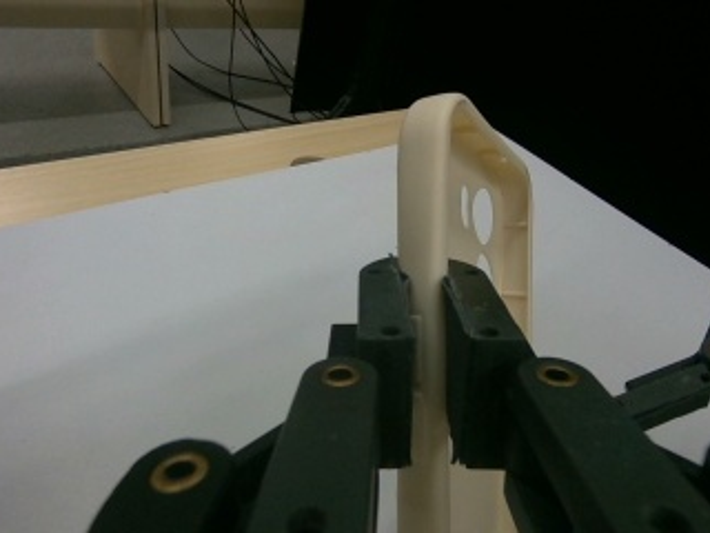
1. Compared with the spot at pixel (274, 247), is the spot at pixel (302, 165) farther from the camera? Return a boolean.
True
2. please estimate depth for the spot at pixel (384, 78)
I need it in mm.
1368 millimetres.
3. Compute the norm of the vector from the spot at pixel (513, 451) to the spot at pixel (274, 247). I need it in mm.
288 millimetres.
4. What's the depth to the spot at pixel (513, 451), in mm?
73 millimetres.
5. How far off is the spot at pixel (302, 165) from the spot at pixel (267, 89), in mm?
1704 millimetres.
6. Please estimate how far the spot at pixel (384, 78) lies from the spot at pixel (23, 218). I need it in mm.
1180 millimetres.
